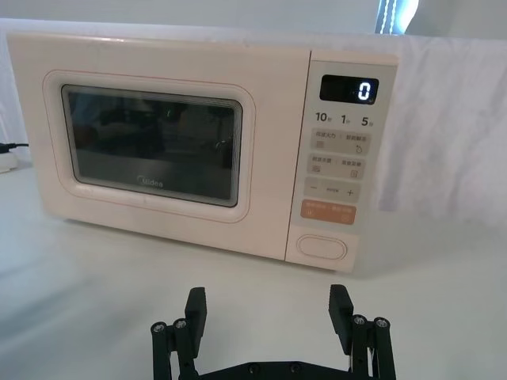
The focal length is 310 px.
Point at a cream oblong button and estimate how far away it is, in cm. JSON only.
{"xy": [322, 247], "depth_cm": 36.4}
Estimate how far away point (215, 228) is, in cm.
39.1
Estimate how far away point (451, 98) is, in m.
0.55
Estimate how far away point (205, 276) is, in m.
0.37
